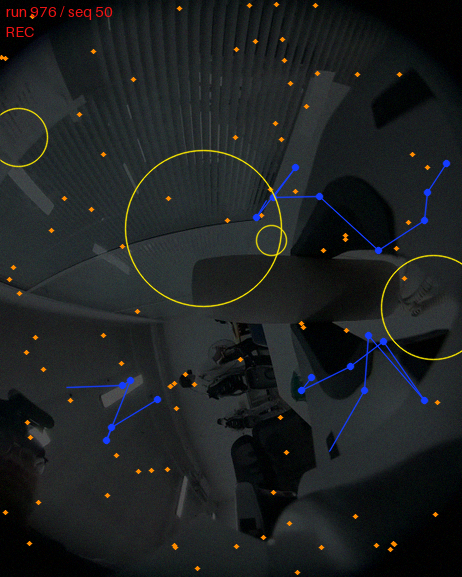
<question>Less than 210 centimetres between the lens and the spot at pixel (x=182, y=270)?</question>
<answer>yes</answer>
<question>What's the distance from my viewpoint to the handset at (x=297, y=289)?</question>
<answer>From the viewpoint of this photo, the handset at (x=297, y=289) is 8.2 centimetres away.</answer>
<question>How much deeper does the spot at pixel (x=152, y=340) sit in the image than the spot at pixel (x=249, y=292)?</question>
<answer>The spot at pixel (x=152, y=340) is farther from the camera than the spot at pixel (x=249, y=292) by 314.3 centimetres.</answer>
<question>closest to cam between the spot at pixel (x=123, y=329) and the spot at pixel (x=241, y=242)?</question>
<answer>Weighing the spot at pixel (x=123, y=329) against the spot at pixel (x=241, y=242) for camera distance, the nearer is the spot at pixel (x=241, y=242).</answer>
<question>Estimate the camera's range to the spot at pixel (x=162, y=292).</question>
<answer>Along the camera's viewing axis, the spot at pixel (x=162, y=292) is 127.2 centimetres out.</answer>
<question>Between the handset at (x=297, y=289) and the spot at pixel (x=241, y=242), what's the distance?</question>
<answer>The real-world distance between the handset at (x=297, y=289) and the spot at pixel (x=241, y=242) is approximately 74.7 centimetres.</answer>
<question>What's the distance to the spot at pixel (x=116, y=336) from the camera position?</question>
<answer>The estimated depth of the spot at pixel (x=116, y=336) from the camera is 272.6 centimetres.</answer>
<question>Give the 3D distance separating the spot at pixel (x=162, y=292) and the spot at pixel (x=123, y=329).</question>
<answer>A straight line from the spot at pixel (x=162, y=292) to the spot at pixel (x=123, y=329) would be 296.1 centimetres long.</answer>
